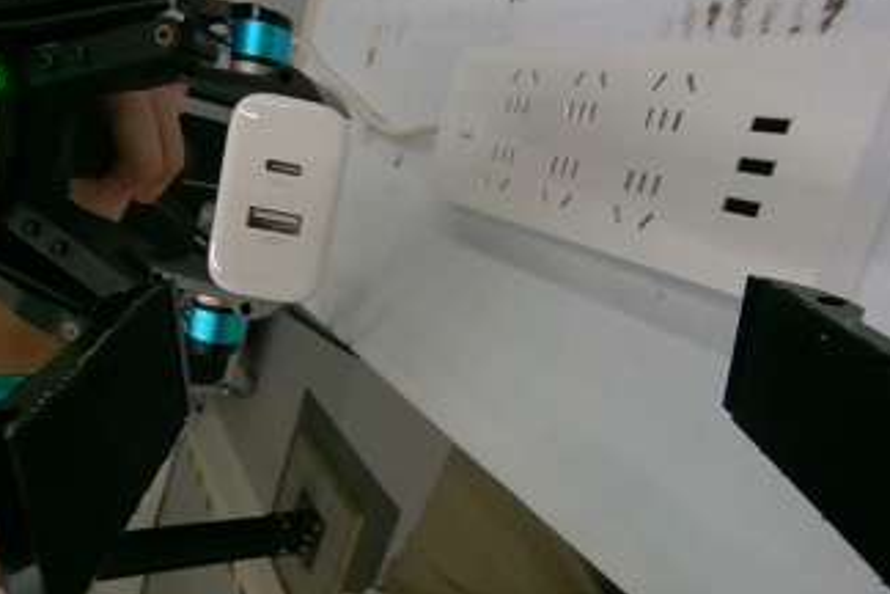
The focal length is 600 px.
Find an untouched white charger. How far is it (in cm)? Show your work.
Location: (284, 149)
Endpoints: (261, 298), (294, 100)
Span in the image = √((294 − 261)² + (298 − 100)²) = 201 px
Real span ≈ 4.6 cm
Depth = focal length × real span / span in the image = 600 × 4.6 / 201 = 13.7 cm
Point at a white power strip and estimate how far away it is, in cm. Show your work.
Location: (701, 158)
Endpoints: (682, 45), (682, 276)
Span in the image = 276 − 45 = 231 px
Real span ≈ 8.9 cm
Depth = focal length × real span / span in the image = 600 × 8.9 / 231 = 23.1 cm
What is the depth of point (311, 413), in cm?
205.3
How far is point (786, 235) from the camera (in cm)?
18.7
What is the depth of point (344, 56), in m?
0.54
